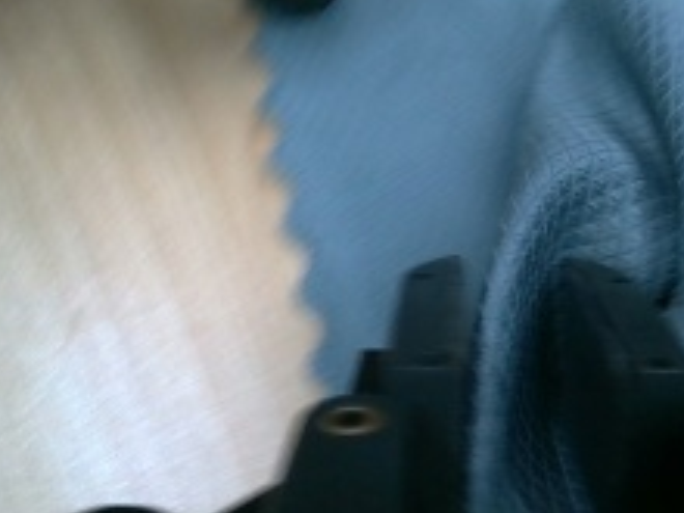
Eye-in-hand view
Operator: Please report the distance between the lens and the spot at x=635, y=477.
a. 6.8 cm
b. 9.7 cm
Robot: a
Operator: The cloth at x=670, y=122 — depth?
a. 13.8 cm
b. 19.7 cm
c. 9.7 cm
Robot: c
Operator: Depth estimate for the spot at x=212, y=293, please.
a. 12.7 cm
b. 25.0 cm
c. 49.2 cm
d. 96.6 cm
Robot: a
